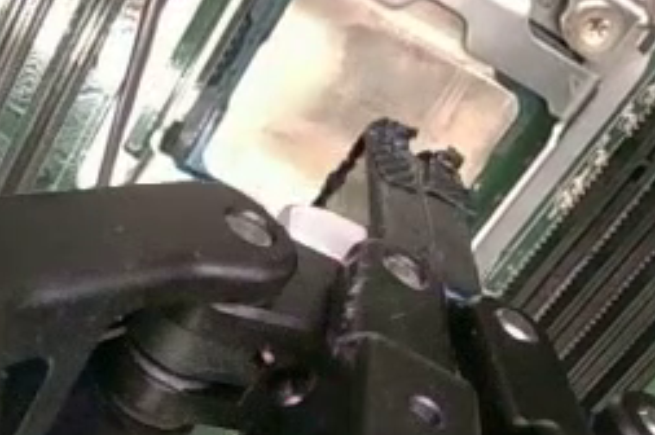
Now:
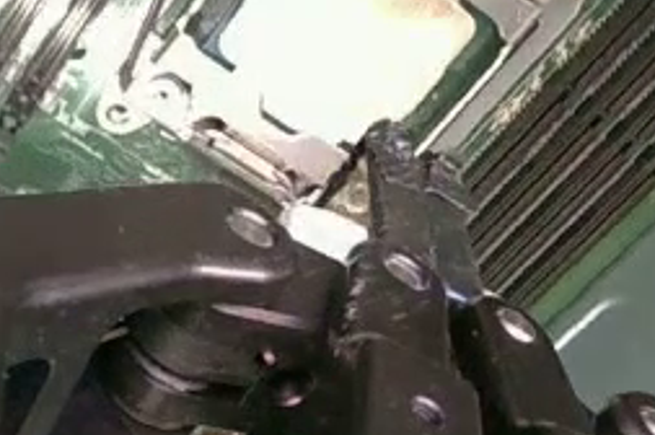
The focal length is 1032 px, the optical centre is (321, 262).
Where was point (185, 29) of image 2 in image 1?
[160, 146]
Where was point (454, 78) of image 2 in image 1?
[499, 165]
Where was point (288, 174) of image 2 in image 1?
hidden
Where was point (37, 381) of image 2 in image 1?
on the gripper
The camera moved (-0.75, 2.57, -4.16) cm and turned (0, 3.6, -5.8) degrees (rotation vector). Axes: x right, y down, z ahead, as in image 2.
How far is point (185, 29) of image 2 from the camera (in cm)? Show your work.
In image 1: (160, 146)
Lens distortion: small
Without the rotation = (160, 146) rotated by (0, -3.6, 5.8) degrees = (106, 126)
Disparity in y = 126 - 29 = 97 px
Pixels from centre = 126 - 262 = -136 px
Depth = (focal length × move down - pixels from centre × move ahead) / disparity = (1032 × 2.57 - (-136) × (-4.16)) / 97 = (2652.24 - 565.76) / 97 = 2086.48 / 97 = 21.5 cm
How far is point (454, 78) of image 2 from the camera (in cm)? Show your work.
In image 1: (499, 165)
Lens distortion: small
Without the rotation = (499, 165) rotated by (0, -3.6, 5.8) degrees = (442, 181)
Disparity in y = 181 - 78 = 103 px
Pixels from centre = 181 - 262 = -81 px
Depth = (focal length × move down - pixels from centre × move ahead) / disparity = (1032 × 2.57 - (-81) × (-4.16)) / 103 = (2652.24 - 336.96) / 103 = 2315.28 / 103 = 22.5 cm
